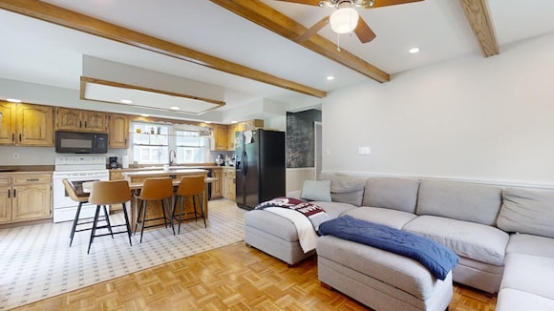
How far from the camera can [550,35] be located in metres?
2.18

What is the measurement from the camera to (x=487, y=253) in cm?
184

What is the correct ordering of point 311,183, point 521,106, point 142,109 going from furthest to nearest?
point 142,109, point 311,183, point 521,106

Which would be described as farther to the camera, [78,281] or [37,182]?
[37,182]

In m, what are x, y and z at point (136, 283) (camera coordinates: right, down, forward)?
(-1.36, 1.24, 2.31)

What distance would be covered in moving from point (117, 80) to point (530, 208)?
4751 mm

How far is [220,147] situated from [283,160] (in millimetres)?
2383

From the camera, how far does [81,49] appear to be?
2.68 m

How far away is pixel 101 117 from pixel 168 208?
8.87 feet

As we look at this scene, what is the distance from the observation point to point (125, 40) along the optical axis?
2.24 meters

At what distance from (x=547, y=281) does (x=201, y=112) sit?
5.03 m

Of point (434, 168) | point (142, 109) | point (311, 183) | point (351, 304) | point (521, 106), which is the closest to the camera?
point (351, 304)

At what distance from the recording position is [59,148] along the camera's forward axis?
447cm

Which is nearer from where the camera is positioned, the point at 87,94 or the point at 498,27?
the point at 498,27

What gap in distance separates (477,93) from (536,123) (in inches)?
25.0

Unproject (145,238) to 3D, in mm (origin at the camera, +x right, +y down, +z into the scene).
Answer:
(-1906, 1219, 3473)

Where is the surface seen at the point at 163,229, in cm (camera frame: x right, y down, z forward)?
(-184, 121, 388)

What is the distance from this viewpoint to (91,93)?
3432 millimetres

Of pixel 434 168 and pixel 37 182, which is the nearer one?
pixel 434 168

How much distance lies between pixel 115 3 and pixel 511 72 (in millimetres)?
3880

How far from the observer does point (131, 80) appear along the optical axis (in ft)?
10.3

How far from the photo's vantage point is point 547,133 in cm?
221

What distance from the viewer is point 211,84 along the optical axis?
3932 millimetres
